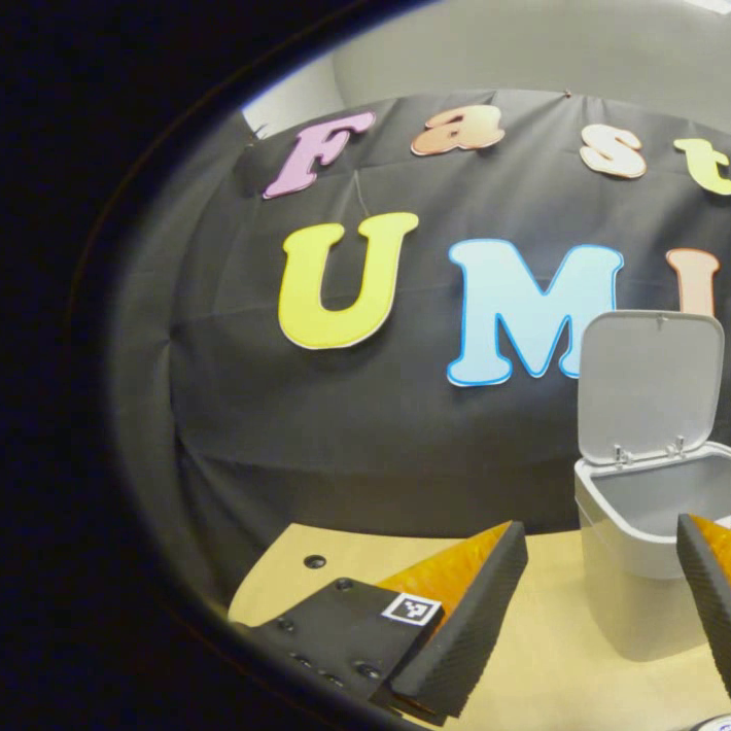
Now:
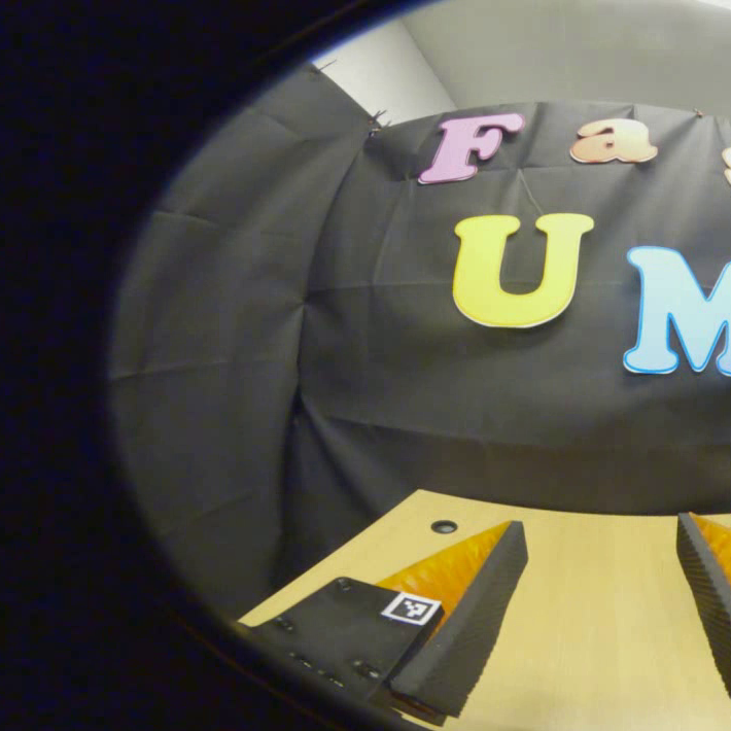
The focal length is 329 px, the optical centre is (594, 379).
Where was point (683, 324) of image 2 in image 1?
[515, 325]
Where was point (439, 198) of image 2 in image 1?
[278, 212]
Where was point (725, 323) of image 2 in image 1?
[567, 318]
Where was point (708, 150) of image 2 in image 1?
[567, 130]
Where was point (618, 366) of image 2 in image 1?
[444, 380]
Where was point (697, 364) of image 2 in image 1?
[535, 369]
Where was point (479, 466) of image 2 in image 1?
[333, 499]
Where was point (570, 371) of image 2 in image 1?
[394, 390]
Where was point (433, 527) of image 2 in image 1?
[306, 562]
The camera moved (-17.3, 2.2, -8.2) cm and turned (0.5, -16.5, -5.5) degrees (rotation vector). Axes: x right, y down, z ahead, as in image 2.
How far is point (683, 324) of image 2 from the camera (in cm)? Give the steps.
In image 1: (515, 325)
Lens distortion: too large to triangulate
Estimated depth: about 77.0 cm
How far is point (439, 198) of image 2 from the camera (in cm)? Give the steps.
In image 1: (278, 212)
Lens distortion: too large to triangulate
Estimated depth: about 73.2 cm
